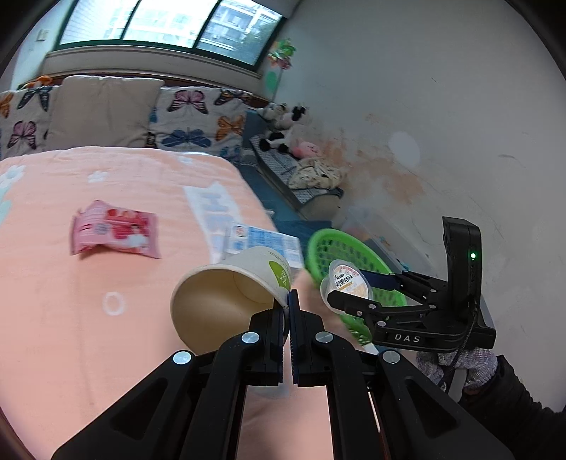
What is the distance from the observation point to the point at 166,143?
2.943ft

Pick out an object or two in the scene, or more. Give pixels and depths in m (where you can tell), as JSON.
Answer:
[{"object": "white paper cup", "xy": [226, 294], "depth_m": 0.146}, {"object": "pink snack wrapper", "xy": [113, 234], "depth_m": 0.197}, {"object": "green mesh basket", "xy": [386, 297]}, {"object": "pink bedspread", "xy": [71, 318]}]

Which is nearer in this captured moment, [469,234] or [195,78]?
[469,234]

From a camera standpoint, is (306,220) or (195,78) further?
(195,78)

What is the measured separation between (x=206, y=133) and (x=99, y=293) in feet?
3.456

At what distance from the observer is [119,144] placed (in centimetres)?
72.8

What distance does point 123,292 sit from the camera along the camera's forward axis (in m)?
0.188

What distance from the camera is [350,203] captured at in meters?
1.155

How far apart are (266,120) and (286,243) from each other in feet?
4.138

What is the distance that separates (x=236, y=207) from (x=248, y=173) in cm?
95.8

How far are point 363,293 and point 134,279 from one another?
268 millimetres

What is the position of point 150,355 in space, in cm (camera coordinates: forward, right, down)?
(15.9, -12.5, 10.9)

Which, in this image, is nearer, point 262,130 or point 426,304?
point 426,304

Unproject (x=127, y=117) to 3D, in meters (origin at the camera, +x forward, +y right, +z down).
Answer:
(0.698, -0.720, -0.573)

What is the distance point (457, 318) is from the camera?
130mm

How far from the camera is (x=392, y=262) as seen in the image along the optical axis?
67.7 cm

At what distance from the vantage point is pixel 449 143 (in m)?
0.692

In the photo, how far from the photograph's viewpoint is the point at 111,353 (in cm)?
13.6
